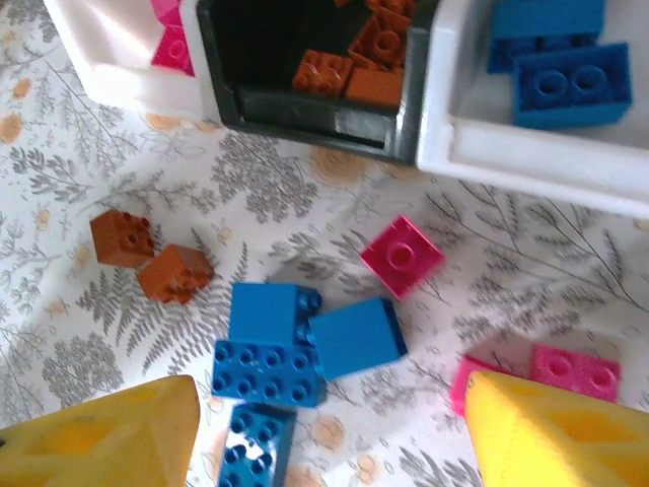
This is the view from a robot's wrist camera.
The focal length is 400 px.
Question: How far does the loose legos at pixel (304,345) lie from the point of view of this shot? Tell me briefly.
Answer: 8.2 inches, roughly.

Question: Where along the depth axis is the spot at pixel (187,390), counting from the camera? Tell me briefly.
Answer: 3.4 inches from the camera.

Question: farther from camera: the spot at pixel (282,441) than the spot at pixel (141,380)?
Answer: no

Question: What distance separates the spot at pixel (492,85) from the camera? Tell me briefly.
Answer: Looks like 8.6 inches.

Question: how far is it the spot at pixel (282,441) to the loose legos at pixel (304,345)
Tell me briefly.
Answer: My estimate is 2.1 inches.

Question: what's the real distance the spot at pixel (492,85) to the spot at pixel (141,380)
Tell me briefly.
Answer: Roughly 11.2 inches.

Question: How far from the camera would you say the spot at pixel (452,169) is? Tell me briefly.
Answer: Around 7.4 inches.

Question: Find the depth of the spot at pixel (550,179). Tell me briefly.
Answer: Looks like 6.8 inches.

